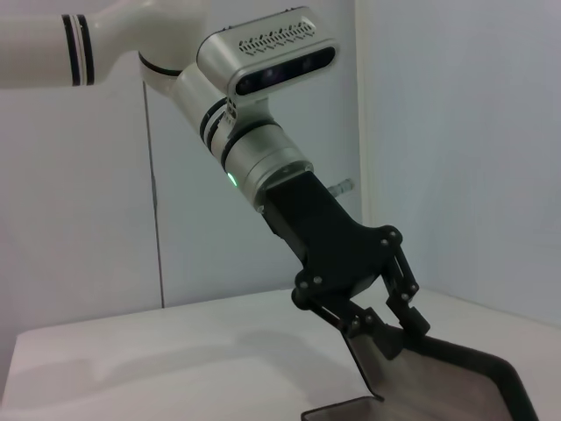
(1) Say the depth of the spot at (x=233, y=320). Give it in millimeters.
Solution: approx. 741 millimeters
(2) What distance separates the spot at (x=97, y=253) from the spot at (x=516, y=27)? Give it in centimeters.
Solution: approx. 61.7 centimeters
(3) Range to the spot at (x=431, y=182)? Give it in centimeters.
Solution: approx. 79.1 centimeters
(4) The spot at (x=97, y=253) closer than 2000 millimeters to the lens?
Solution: yes
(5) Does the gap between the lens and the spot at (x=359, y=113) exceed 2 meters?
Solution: no
